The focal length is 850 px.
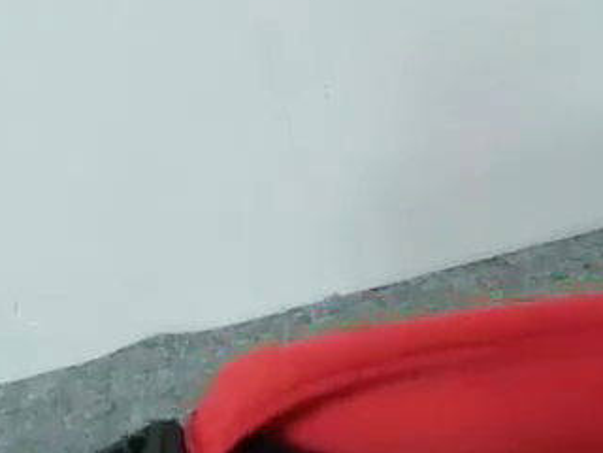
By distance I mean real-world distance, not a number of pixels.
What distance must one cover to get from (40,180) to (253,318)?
0.147 metres

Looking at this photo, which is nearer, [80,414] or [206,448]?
[206,448]

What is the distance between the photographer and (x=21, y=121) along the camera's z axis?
0.412 metres

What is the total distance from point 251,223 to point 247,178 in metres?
0.029

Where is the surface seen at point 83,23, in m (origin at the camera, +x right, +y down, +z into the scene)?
(-0.098, -0.091, 0.388)

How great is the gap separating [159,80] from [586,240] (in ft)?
0.828

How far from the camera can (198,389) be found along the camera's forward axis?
462 millimetres

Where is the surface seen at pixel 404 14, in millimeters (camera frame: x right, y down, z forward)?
(47, -98, 411)

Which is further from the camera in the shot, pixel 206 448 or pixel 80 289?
pixel 80 289

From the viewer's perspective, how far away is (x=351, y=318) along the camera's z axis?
0.480 metres

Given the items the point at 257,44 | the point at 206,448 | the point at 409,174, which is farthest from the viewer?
the point at 409,174

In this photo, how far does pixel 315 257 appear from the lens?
1.591ft

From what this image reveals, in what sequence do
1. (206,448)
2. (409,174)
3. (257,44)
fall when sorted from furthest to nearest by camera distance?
1. (409,174)
2. (257,44)
3. (206,448)

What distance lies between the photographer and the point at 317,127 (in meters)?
0.438

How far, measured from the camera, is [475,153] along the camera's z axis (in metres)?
0.461

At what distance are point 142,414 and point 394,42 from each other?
0.767ft

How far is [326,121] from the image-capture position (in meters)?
0.438

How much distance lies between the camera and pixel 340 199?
0.466m

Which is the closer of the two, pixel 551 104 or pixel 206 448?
pixel 206 448

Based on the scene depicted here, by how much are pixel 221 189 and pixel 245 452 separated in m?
0.331

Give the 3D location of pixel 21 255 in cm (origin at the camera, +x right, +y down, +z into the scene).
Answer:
(-15.3, 1.6, 45.6)

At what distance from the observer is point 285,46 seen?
16.15 inches

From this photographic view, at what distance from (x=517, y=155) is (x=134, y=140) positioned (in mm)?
201
